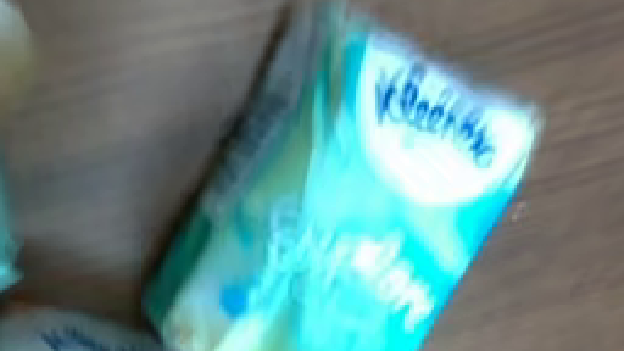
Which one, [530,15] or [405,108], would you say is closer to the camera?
[405,108]

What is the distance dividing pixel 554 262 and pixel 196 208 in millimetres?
94

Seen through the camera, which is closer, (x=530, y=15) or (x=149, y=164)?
(x=149, y=164)

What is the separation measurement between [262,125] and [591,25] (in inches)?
3.20

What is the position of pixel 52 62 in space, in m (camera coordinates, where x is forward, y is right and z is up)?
(0.154, -0.052, 0.023)

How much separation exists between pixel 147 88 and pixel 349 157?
45 mm

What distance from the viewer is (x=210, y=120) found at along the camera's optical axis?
169 mm

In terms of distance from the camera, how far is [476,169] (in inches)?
6.25

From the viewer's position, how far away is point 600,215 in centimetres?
20.8

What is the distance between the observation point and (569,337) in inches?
8.50

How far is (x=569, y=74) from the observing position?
0.639 feet

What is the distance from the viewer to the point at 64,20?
0.153 metres

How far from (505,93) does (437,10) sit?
2.6 cm

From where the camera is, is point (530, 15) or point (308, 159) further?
point (530, 15)

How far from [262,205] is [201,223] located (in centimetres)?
1.7

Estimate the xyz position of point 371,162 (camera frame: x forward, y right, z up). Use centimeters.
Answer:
(15.1, 1.0, 0.2)

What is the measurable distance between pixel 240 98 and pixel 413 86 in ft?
0.124

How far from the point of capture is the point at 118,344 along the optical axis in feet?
0.525

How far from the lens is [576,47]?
19.3 cm

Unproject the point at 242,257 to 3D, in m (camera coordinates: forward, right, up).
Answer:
(0.151, -0.014, -0.016)

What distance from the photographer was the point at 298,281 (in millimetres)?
153
